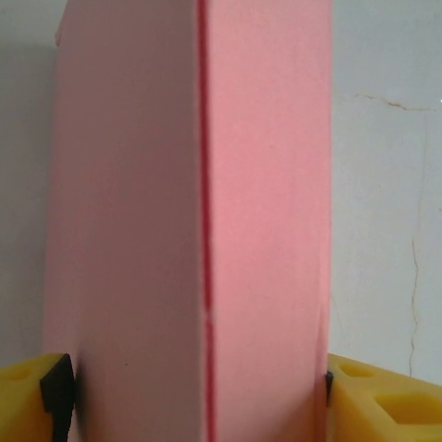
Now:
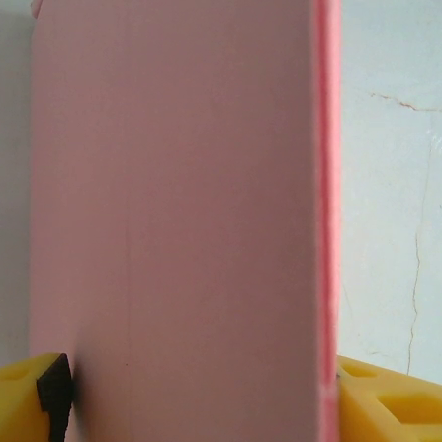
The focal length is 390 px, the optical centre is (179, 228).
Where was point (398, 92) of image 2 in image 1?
[386, 92]
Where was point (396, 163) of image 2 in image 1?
[386, 165]
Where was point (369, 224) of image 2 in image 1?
[358, 228]
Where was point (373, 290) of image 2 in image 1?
[365, 297]
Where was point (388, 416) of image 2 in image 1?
on the gripper
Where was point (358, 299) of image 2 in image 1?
[348, 306]
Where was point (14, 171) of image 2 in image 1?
out of view
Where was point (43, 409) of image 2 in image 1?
on the gripper
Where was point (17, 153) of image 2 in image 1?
out of view
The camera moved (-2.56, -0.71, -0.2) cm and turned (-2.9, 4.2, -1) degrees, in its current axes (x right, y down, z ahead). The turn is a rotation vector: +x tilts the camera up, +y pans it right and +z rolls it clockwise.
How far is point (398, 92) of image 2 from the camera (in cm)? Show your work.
In image 1: (386, 92)
Lens distortion: small
With the camera's turn undone = (386, 92) rotated by (2.9, -4.2, 1) degrees = (357, 78)
Shift in x = 357 - 398 = -41 px
Pixels from centre = 357 - 179 = 178 px
Depth = (focal length * move right - pixels from centre * move ahead) / shift = (390 * (-2.56) - 178 * (-0.2)) / (-41) = (-998.4 - (-35.6)) / (-41) = -962.8 / (-41) = 23.5 cm
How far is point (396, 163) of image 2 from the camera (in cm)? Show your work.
In image 1: (386, 165)
Lens distortion: small
With the camera's turn undone = (386, 165) rotated by (2.9, -4.2, 1) degrees = (354, 150)
Shift in x = 354 - 396 = -42 px
Pixels from centre = 354 - 179 = 175 px
Depth = (focal length * move right - pixels from centre * move ahead) / shift = (390 * (-2.56) - 175 * (-0.2)) / (-42) = (-998.4 - (-35)) / (-42) = -963.4 / (-42) = 22.9 cm
